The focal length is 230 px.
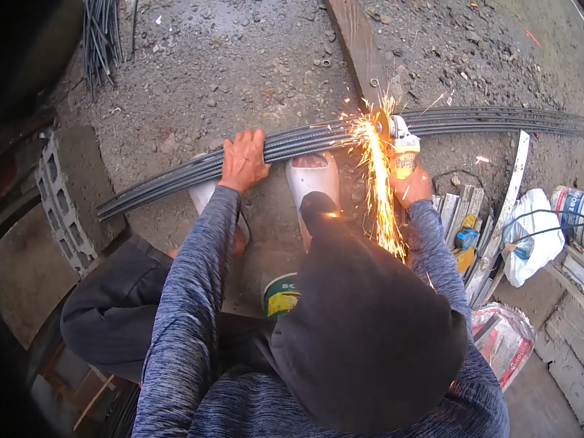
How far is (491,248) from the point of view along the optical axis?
1.784 feet

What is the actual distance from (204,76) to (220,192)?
1.087ft

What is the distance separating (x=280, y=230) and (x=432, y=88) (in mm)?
613

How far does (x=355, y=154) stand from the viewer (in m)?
0.539

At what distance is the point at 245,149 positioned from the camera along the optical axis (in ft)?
1.433

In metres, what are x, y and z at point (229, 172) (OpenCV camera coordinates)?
(-0.130, -0.095, 0.446)

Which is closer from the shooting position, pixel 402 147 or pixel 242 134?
pixel 402 147

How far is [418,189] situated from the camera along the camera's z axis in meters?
0.413

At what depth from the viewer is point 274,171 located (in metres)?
0.565

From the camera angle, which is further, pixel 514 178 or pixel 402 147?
pixel 514 178

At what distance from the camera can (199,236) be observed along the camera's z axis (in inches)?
13.32

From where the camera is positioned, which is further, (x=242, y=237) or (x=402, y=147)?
(x=242, y=237)

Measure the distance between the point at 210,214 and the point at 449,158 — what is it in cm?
68.5

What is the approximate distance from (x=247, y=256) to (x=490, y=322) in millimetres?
921

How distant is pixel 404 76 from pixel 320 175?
0.372 m

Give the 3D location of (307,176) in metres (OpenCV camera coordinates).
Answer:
(0.034, -0.098, 0.513)

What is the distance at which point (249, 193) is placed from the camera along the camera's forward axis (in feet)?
1.957

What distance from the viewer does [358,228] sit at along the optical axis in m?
0.630

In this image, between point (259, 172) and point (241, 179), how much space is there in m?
0.042

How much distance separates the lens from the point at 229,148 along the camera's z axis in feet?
1.463

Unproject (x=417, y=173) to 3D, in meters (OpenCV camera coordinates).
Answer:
(0.266, -0.099, 0.420)
